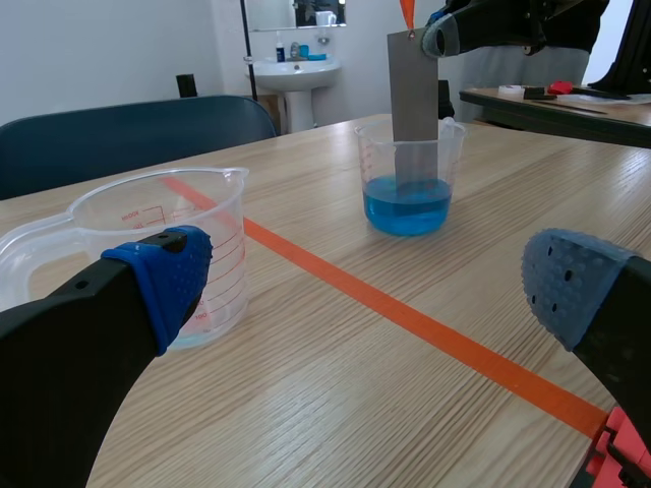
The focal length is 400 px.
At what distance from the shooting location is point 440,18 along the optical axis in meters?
0.301

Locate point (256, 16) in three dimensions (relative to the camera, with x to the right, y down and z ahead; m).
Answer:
(-0.428, -1.394, 2.354)

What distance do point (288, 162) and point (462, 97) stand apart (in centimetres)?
69.7

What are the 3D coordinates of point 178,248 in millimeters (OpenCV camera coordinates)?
(-36, -1, 97)

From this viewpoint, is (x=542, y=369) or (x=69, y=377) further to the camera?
(x=542, y=369)

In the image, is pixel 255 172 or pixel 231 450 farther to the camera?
pixel 255 172

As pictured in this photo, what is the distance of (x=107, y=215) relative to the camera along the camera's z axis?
0.772 ft

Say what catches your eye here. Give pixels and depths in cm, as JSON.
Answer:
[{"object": "plate", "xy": [412, 96], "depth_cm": 32.4}]

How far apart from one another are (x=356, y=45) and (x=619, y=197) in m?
2.550

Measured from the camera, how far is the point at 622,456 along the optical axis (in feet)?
0.525

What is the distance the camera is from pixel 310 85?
7.914 ft

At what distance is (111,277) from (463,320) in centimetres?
21.7

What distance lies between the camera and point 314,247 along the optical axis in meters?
0.344

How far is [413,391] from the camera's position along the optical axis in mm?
202

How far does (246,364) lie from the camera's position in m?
0.224

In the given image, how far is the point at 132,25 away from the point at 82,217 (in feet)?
7.034

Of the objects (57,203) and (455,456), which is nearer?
(455,456)

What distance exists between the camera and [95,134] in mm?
609
